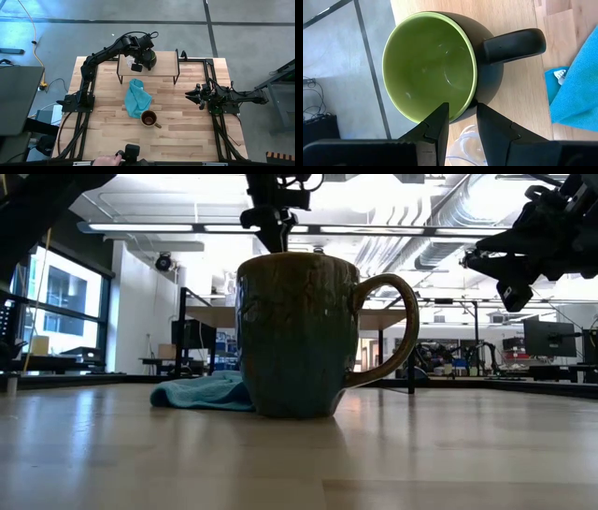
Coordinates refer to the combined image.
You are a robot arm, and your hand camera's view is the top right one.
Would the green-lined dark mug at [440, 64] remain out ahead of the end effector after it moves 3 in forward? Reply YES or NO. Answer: NO
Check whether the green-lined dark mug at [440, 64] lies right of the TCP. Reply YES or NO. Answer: NO
